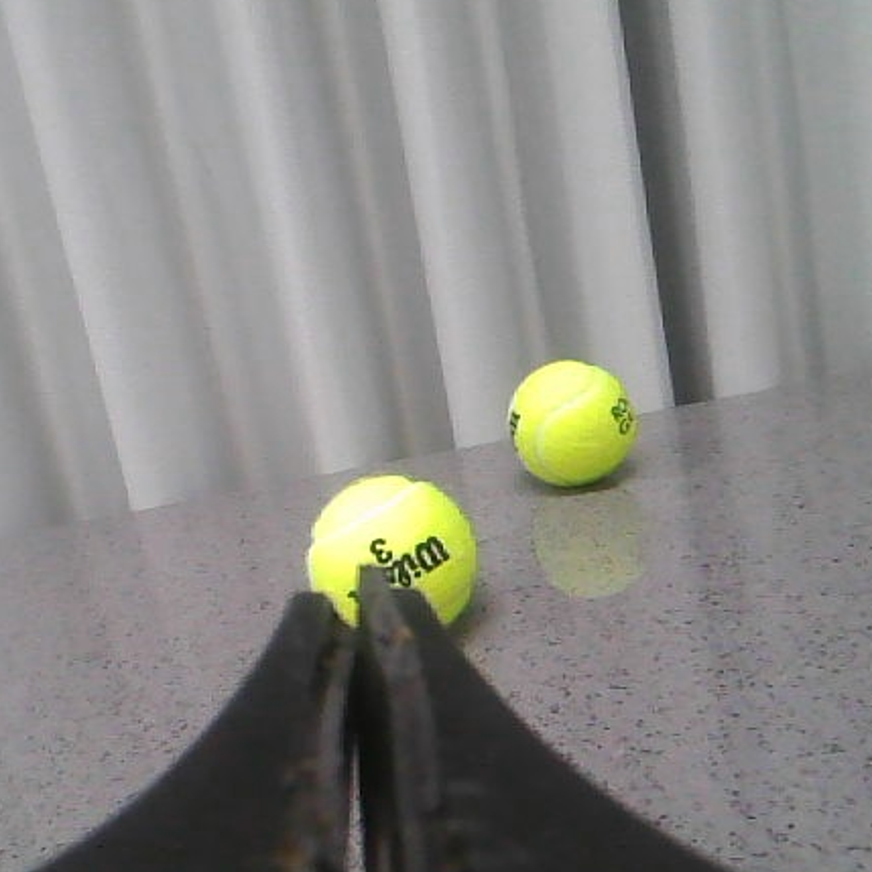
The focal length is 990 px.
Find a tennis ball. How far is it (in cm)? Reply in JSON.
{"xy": [393, 523], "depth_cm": 38.0}
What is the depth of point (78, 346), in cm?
68.0
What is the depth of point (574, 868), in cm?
6.4
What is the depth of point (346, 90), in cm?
64.8
